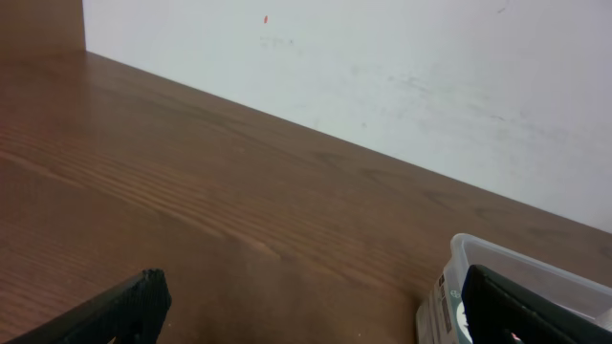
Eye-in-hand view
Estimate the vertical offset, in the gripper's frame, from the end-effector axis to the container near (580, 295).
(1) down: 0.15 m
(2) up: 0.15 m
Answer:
1
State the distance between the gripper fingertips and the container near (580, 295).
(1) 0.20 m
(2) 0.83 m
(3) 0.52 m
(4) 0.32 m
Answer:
4
